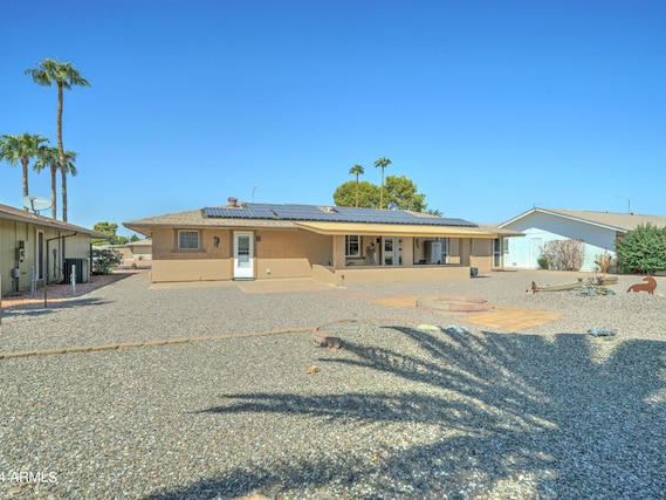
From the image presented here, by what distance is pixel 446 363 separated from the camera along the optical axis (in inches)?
233

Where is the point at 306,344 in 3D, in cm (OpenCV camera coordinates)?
(-46, 166, 694)

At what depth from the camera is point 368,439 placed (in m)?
3.71

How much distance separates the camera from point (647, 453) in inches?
138

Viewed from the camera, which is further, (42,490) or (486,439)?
(486,439)

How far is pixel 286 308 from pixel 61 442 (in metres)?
7.68

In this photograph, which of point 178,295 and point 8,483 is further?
point 178,295

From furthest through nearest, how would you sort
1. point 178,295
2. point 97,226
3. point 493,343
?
point 97,226 → point 178,295 → point 493,343

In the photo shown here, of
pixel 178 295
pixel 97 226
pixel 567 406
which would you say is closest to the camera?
pixel 567 406

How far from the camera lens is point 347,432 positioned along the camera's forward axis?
3.85 metres

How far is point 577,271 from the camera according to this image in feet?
92.1

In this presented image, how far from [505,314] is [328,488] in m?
8.35

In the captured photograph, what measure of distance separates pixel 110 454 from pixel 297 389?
210 centimetres

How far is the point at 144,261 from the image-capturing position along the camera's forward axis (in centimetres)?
5231

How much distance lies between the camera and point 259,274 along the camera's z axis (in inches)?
805

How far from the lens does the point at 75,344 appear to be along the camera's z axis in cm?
711

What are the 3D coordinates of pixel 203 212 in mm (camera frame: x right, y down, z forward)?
(-6836, -1975, 21151)

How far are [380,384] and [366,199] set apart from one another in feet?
175

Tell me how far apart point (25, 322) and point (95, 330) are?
2.29 meters

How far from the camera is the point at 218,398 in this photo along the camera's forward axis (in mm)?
4711

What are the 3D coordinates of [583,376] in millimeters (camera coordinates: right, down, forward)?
(3567, 1799, 5489)

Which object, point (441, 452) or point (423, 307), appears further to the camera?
point (423, 307)

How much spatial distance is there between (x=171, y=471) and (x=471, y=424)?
9.31 feet
